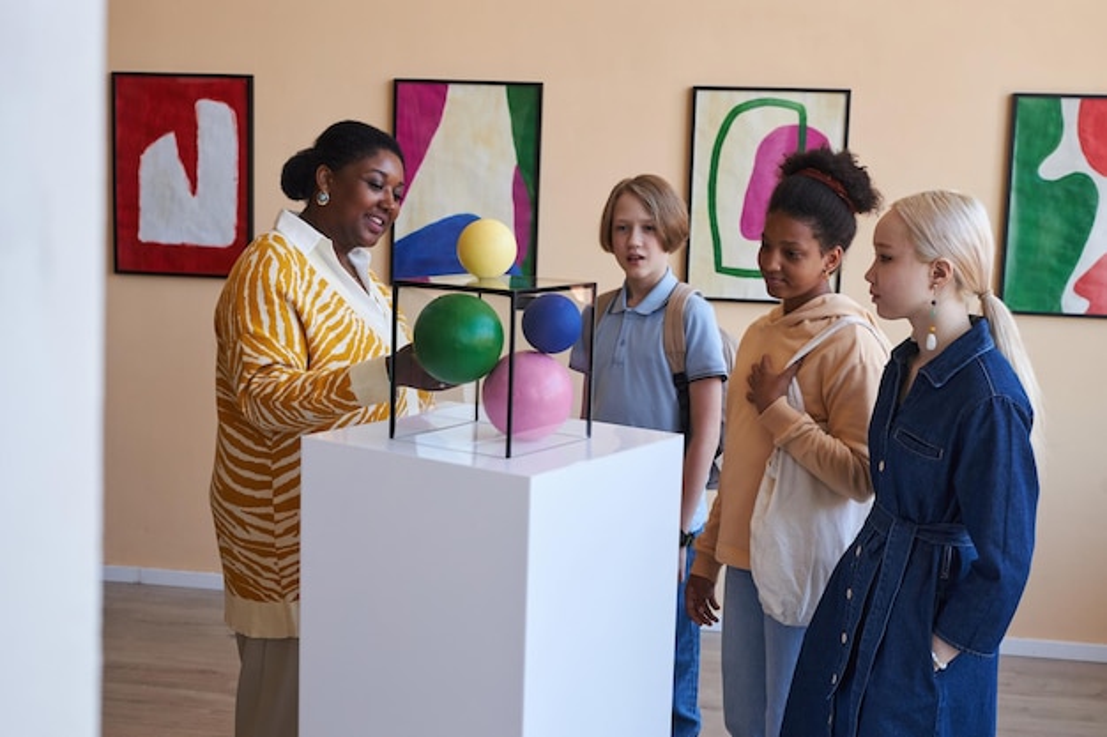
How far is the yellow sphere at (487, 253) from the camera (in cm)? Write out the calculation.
Endpoints: (487, 218), (487, 280)
True size ≈ 8.7 cm
Apparent size = 280 − 218 = 62 px
Focal length ≈ 1190 px
Distance from the camera = focal length × true size ÷ apparent size = 1190 × 8.7 ÷ 62 = 167.0 cm
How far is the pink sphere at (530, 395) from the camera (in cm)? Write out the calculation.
Endpoints: (481, 395), (574, 395)
True size ≈ 12.7 cm
Apparent size = 574 − 481 = 93 px
Distance from the camera = focal length × true size ÷ apparent size = 1190 × 12.7 ÷ 93 = 162.5 cm
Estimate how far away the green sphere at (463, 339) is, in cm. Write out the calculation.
Endpoints: (458, 293), (458, 385)
True size ≈ 12.2 cm
Apparent size = 385 − 293 = 92 px
Distance from the camera = focal length × true size ÷ apparent size = 1190 × 12.2 ÷ 92 = 157.8 cm
